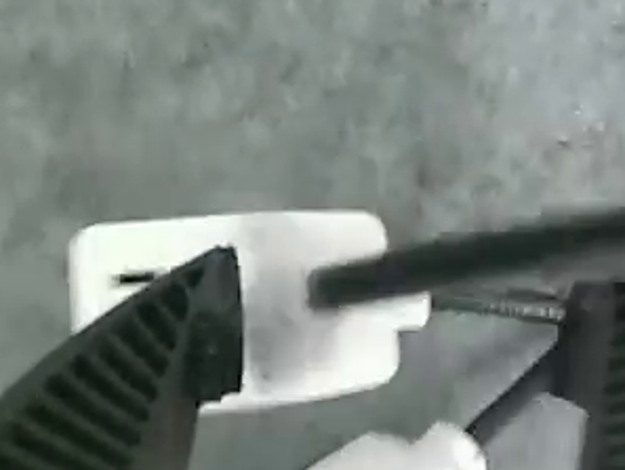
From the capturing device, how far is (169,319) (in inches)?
4.63

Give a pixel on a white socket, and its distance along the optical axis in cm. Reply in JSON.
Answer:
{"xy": [285, 363], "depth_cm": 15.6}

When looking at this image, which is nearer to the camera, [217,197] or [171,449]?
[171,449]

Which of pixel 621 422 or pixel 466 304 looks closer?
pixel 621 422

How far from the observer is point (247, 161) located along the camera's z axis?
166mm

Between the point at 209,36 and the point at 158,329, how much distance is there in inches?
2.61

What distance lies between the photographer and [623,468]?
0.309 ft

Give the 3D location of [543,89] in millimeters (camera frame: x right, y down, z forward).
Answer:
(42, -26, 173)

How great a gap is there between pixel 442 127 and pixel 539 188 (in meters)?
0.021

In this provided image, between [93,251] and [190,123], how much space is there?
28 millimetres

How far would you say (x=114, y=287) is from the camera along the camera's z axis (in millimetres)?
155

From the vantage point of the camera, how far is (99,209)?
16.3cm

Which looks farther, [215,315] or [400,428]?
[400,428]

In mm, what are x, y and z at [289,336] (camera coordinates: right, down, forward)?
(-4, 16, 156)

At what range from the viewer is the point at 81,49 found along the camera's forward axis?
0.162 meters

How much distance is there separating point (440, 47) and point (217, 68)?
0.133ft

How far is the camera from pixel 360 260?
15.2 centimetres

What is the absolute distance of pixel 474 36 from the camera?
0.563 feet
